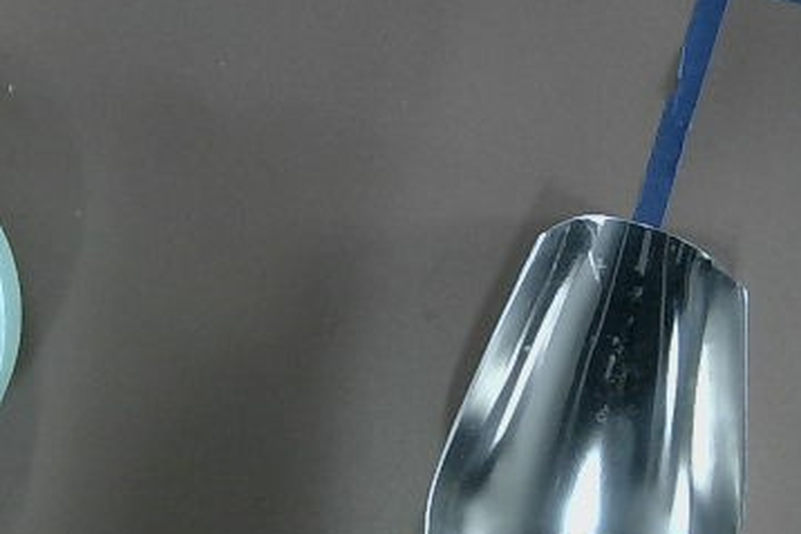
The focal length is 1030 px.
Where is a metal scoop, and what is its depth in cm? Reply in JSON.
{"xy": [596, 456], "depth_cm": 32.7}
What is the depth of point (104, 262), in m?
0.354
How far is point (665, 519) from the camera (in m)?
0.327
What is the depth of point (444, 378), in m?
0.354
